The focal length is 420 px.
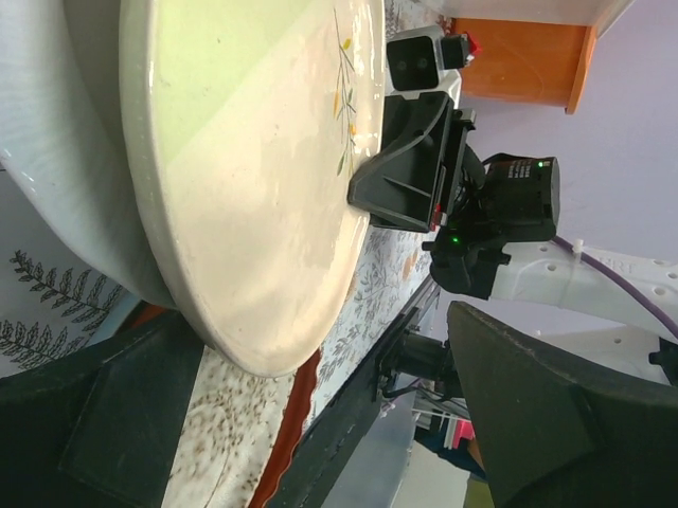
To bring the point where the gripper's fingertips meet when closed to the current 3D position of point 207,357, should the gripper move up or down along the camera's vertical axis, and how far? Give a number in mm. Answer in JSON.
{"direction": "down", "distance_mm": 28}

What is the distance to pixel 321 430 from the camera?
1.357 feet

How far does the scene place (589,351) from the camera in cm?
45.5

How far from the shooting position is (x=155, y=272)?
0.100 metres

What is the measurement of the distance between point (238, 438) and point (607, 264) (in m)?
0.351

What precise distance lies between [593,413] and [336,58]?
17.7 centimetres

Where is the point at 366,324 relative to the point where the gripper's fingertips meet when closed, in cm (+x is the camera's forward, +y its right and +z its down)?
(32.5, 4.2, 5.8)

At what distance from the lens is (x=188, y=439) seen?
0.616ft

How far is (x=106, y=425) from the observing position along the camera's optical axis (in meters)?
0.083

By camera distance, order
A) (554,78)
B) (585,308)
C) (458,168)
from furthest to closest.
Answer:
(554,78), (585,308), (458,168)

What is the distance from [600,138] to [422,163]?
0.555 meters

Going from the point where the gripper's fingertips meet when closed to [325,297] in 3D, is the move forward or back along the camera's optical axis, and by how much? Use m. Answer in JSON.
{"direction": "forward", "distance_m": 0.071}

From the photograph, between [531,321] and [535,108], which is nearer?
[535,108]

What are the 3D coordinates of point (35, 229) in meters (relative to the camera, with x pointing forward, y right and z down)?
(0.129, -0.093, -0.009)

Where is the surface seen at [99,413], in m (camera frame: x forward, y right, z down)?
(0.081, -0.045, 0.031)

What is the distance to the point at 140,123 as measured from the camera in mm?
78

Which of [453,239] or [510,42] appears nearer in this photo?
[453,239]

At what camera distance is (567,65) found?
451 mm

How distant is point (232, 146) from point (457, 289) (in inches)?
13.27

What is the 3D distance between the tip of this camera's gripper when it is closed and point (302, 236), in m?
0.049

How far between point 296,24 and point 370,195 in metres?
0.121

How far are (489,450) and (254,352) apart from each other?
8.1cm

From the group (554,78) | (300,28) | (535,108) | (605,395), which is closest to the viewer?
(605,395)

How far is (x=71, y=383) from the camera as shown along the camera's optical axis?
0.073m

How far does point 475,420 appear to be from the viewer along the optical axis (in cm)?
12.1

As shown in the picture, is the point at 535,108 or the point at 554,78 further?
the point at 535,108

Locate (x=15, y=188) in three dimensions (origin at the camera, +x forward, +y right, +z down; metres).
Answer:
(0.122, -0.094, -0.021)
